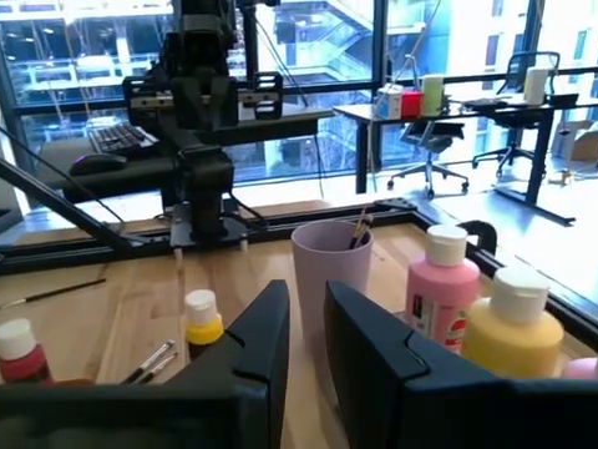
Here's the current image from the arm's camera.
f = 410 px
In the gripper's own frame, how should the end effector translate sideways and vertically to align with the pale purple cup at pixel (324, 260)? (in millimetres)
Right 33 millimetres, then down 96 millimetres
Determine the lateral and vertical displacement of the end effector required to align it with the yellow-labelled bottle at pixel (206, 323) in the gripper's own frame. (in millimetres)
Left 68 millimetres, then down 144 millimetres
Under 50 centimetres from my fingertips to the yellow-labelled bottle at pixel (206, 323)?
Yep
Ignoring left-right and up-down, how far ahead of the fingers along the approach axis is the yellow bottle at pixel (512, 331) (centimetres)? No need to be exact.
9 centimetres
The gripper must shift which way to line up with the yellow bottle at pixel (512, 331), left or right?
Right
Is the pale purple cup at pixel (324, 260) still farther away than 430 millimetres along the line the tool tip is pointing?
Nope
